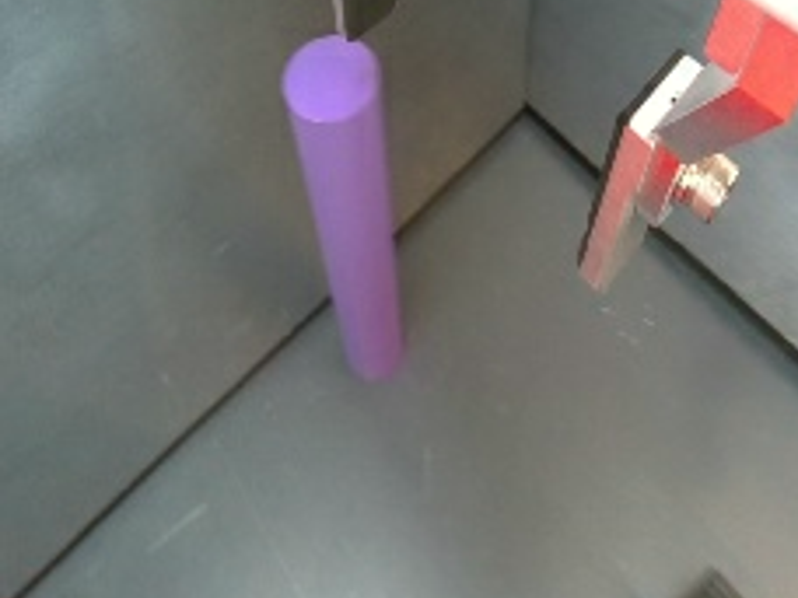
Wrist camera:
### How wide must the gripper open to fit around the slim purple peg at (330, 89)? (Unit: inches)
Approximately 1.2 in.

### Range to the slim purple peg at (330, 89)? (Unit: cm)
Roughly 18.6 cm.

